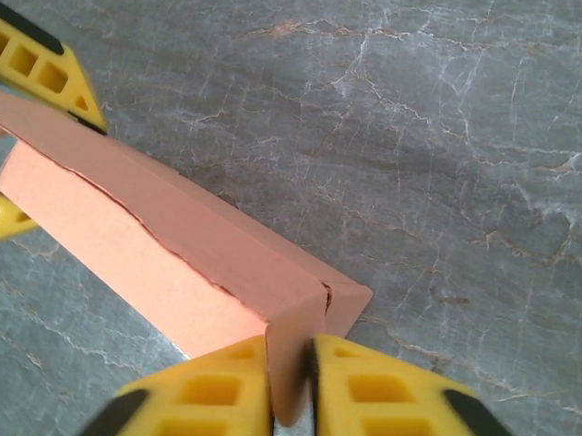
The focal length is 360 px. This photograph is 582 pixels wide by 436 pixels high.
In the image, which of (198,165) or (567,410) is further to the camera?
(198,165)

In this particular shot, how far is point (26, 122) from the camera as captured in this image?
0.440 feet

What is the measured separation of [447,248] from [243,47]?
0.640 ft

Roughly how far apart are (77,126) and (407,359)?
7.51 inches

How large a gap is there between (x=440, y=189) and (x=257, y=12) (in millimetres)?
185

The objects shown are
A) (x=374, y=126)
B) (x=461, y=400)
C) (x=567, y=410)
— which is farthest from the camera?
(x=374, y=126)

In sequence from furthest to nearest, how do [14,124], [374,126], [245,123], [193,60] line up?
[193,60], [245,123], [374,126], [14,124]

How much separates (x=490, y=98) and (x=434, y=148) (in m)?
0.042

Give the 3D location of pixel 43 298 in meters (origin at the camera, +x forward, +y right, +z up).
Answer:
(0.262, -0.179, -0.058)

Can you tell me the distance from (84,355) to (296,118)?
21.2cm

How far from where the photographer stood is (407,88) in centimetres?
21.7

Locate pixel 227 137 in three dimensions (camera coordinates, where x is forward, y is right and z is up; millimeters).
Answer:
(247, -43, 55)

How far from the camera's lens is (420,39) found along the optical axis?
22.2cm

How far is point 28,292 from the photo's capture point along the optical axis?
26.7 centimetres

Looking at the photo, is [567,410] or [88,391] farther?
[88,391]

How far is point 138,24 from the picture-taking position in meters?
0.296

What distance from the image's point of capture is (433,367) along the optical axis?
0.594 ft

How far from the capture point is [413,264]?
0.194 meters

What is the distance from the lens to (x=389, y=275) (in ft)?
0.645

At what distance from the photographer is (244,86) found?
0.826ft

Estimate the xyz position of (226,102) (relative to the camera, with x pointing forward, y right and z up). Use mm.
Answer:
(253, -45, 81)

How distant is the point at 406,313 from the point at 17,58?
0.716 ft
